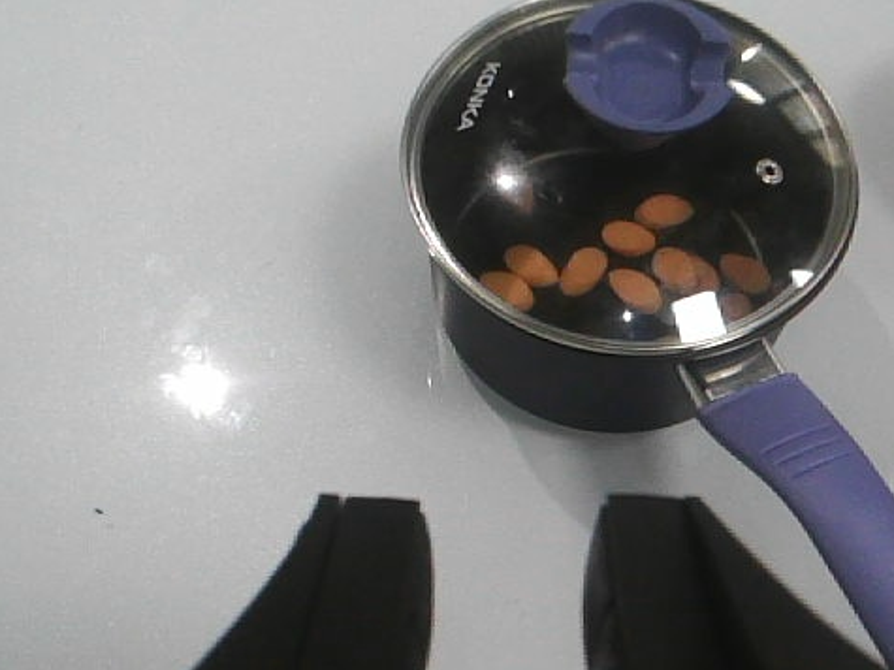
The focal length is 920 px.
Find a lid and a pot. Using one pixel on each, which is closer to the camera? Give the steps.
Lid: at (704, 223), depth ≈ 35.9 cm
Pot: at (591, 113), depth ≈ 30.0 cm
Comparison: 30.0 < 35.9
Closer to the camera: pot
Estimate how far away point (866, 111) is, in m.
0.48
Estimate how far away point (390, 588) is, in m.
0.09
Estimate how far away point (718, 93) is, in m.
0.31
